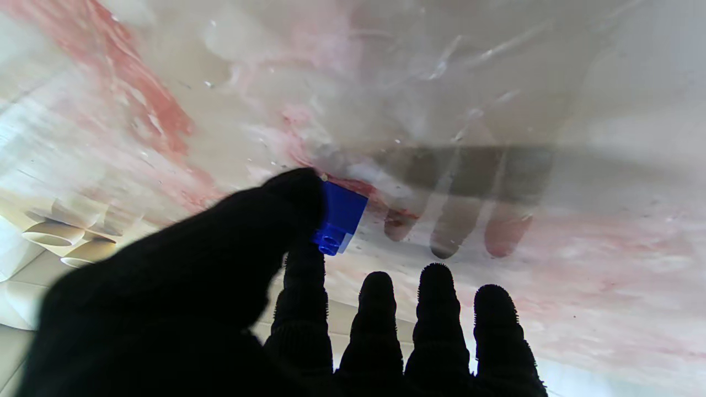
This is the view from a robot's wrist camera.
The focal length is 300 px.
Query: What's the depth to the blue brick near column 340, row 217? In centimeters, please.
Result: 13.6cm.
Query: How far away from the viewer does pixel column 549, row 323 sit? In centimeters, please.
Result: 20.3cm.
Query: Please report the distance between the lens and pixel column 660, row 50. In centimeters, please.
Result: 5.9cm.
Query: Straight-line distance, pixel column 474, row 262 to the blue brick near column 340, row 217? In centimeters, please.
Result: 8.0cm.
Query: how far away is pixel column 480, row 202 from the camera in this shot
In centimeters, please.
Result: 11.8cm.
